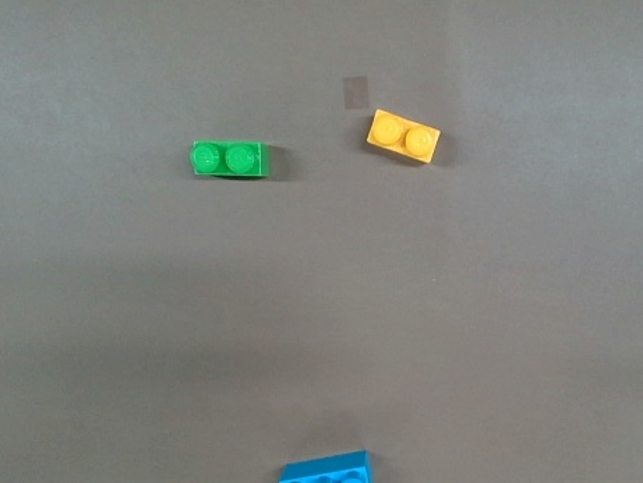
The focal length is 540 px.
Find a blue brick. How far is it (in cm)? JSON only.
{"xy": [318, 482], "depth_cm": 56.6}
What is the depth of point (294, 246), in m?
0.556
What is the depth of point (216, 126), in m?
0.532
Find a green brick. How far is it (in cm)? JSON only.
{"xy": [214, 158], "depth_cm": 48.8}
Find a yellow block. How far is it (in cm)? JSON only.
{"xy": [399, 134], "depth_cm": 49.1}
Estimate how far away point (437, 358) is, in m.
0.580
